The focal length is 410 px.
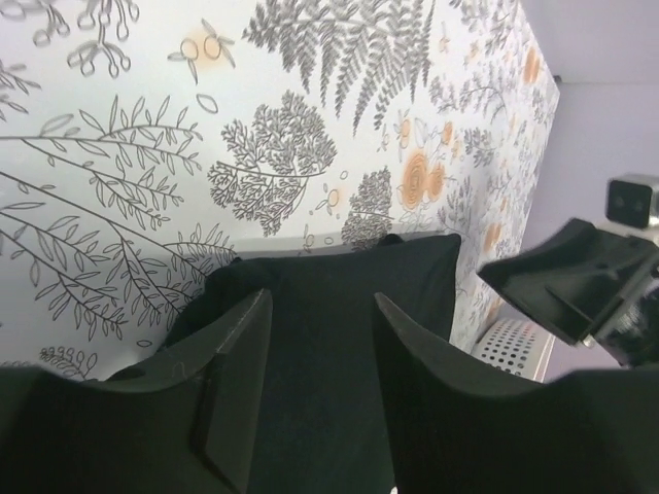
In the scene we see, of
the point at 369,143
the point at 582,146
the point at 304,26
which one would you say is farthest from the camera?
the point at 582,146

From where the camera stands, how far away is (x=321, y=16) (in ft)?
0.549

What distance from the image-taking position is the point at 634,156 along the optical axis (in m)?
0.627

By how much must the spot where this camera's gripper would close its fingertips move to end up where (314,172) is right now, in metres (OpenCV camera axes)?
(-0.002, -0.055, 0.040)

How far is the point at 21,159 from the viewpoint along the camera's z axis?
96 mm

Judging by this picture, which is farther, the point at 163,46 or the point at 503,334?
the point at 503,334

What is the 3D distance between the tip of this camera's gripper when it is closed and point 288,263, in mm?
35

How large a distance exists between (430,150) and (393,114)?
0.221 ft

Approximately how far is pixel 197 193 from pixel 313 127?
0.067 metres

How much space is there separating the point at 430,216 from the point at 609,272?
0.467 ft

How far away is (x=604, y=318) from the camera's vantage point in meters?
0.313

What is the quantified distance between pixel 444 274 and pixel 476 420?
289mm

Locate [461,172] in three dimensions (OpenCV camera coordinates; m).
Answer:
(0.124, -0.069, 0.356)

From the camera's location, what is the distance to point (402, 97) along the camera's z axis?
0.238 meters

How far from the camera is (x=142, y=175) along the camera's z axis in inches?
4.81

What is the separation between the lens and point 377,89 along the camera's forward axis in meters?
0.215

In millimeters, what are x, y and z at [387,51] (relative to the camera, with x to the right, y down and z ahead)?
(35, -106, 213)

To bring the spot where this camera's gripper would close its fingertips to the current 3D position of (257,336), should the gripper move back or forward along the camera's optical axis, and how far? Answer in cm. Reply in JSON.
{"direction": "back", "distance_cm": 2.5}

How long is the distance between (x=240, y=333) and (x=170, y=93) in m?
0.077

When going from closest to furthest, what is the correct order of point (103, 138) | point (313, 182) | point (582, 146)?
point (103, 138), point (313, 182), point (582, 146)

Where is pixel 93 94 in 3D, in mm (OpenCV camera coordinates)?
(-60, -41, 106)

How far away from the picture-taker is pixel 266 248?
175 mm

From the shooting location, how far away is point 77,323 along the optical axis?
0.117 metres

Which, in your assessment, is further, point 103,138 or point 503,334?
point 503,334

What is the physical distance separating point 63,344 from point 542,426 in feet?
0.405

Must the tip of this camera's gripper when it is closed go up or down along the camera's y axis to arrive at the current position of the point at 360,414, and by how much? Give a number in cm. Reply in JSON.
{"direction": "down", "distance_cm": 8.4}

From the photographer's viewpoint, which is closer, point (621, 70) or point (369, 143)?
point (369, 143)
